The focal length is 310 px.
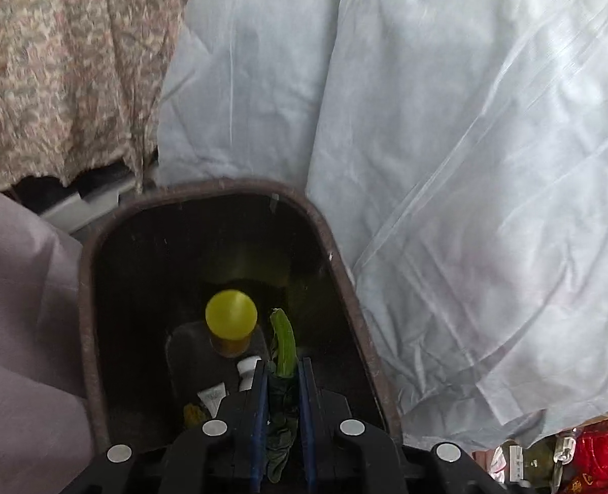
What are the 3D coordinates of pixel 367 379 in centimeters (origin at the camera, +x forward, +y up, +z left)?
(22.2, -10.0, -5.0)

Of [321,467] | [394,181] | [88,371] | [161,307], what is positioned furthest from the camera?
[161,307]

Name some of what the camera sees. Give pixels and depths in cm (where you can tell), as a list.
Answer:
- dark brown trash bin (342, 274): 25.4 cm
- floral cloth (45, 66)
- yellow-capped bottle (231, 320): 40.5 cm
- white-blue plastic sheet (486, 177): 19.1 cm
- leafy green vegetable scrap (283, 340): 12.1 cm

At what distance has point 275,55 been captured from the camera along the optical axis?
0.31m

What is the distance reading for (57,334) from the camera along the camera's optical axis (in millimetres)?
189

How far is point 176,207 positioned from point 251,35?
0.23 meters

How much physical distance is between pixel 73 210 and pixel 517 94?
89.5cm

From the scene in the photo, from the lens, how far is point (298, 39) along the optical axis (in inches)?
11.03

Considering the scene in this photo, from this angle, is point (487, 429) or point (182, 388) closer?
point (487, 429)

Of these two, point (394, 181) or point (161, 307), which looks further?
point (161, 307)

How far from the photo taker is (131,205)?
24.7 cm

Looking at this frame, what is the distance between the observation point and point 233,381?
0.43m

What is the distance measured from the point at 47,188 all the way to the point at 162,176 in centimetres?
31.3

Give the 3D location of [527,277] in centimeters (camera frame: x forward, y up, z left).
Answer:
(18.6, -1.6, -16.3)

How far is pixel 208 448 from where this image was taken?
0.06m

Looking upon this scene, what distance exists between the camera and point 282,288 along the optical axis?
38.0 centimetres

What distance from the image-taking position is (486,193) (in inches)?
7.69

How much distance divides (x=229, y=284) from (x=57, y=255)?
233 millimetres
